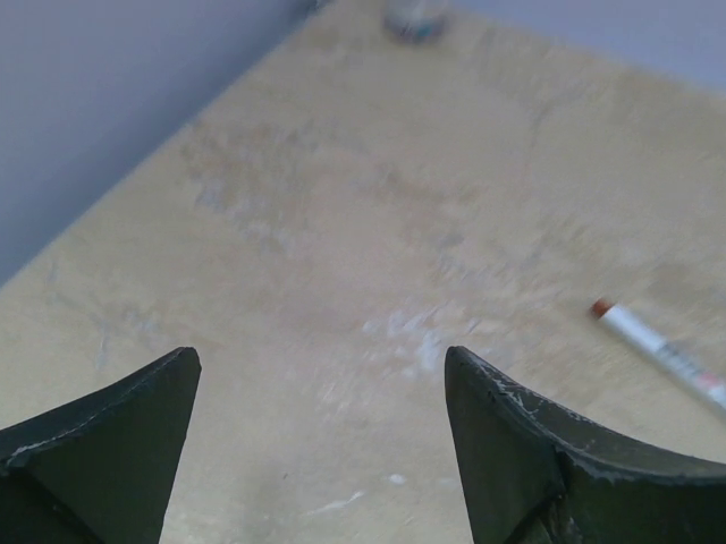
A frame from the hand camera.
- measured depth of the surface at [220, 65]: 15.6 inches
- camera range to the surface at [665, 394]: 10.1 inches
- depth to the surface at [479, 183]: 13.3 inches
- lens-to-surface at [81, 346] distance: 9.7 inches
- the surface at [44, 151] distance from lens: 11.1 inches
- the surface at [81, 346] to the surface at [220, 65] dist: 10.2 inches
